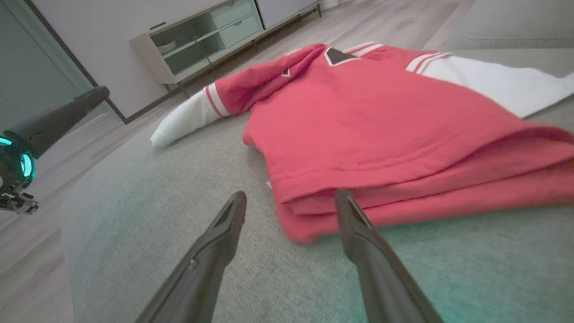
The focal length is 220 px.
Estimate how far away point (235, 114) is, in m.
0.294
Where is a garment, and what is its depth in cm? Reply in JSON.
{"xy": [373, 129], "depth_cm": 14.1}
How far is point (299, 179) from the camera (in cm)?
12.4
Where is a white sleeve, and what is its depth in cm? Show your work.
Pixel: (194, 115)
Edges: (175, 109), (187, 133)
Size in the image = sqrt((187 - 175)**2 + (133 - 109)**2) = 27 px
Real size ~ 3.3 cm
Depth = focal length * real size / size in the image = 220 * 3.3 / 27 = 26.9 cm
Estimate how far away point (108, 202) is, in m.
0.267
